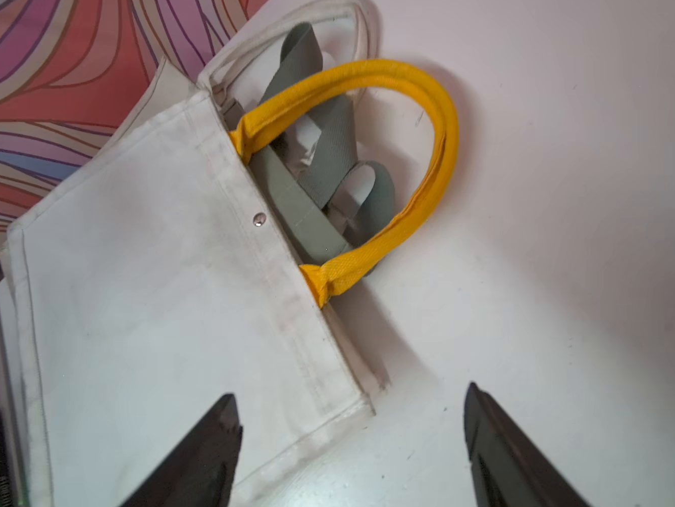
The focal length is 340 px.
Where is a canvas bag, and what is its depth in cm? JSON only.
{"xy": [169, 304], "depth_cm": 27.4}
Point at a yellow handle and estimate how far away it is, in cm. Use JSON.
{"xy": [331, 276], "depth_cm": 24.2}
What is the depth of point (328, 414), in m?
0.21
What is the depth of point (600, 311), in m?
0.22
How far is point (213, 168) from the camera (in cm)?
30.6
